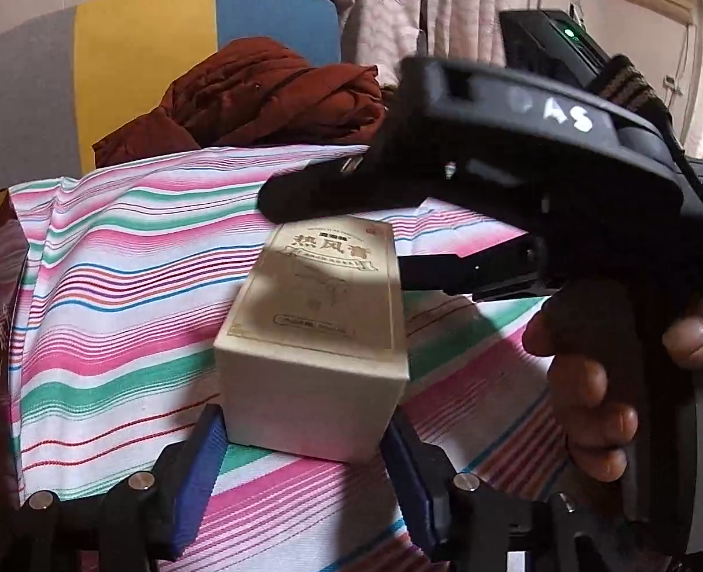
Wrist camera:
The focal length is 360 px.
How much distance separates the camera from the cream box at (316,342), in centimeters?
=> That's 9.0 cm.
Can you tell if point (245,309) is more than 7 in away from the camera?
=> no
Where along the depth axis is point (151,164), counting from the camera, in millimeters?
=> Depth: 323 mm.
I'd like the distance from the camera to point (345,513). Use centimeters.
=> The depth is 9.7 cm.
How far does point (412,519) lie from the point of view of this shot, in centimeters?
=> Roughly 7.3 cm.
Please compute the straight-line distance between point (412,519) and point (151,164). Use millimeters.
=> Close to 388 mm.
